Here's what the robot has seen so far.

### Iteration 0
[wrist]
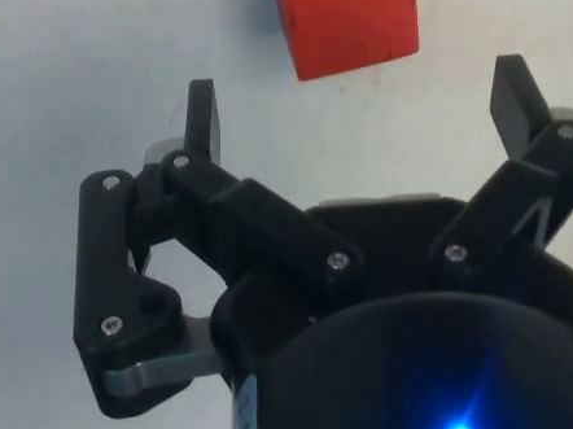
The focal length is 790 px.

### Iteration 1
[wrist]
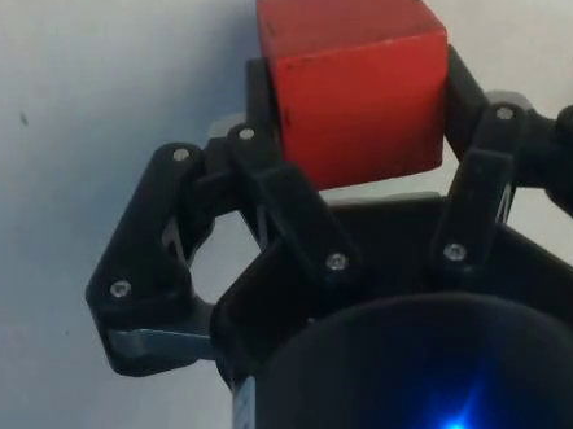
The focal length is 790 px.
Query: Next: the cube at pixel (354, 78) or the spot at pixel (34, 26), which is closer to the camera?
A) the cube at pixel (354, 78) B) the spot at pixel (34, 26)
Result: A)
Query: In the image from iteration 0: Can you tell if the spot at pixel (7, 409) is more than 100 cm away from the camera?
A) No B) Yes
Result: A)
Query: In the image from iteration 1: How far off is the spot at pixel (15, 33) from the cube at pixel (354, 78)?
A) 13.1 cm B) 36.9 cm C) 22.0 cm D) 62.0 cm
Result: A)
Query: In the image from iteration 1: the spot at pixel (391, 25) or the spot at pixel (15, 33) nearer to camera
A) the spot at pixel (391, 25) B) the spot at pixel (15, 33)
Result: A)
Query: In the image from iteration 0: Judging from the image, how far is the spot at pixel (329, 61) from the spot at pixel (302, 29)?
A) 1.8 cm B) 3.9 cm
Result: A)
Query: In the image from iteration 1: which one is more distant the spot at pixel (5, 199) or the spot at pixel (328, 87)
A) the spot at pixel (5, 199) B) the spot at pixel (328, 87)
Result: A)
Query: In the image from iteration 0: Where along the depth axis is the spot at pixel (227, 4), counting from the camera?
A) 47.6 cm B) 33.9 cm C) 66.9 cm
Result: B)
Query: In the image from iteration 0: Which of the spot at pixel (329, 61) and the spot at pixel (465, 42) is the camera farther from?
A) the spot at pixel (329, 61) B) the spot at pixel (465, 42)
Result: B)
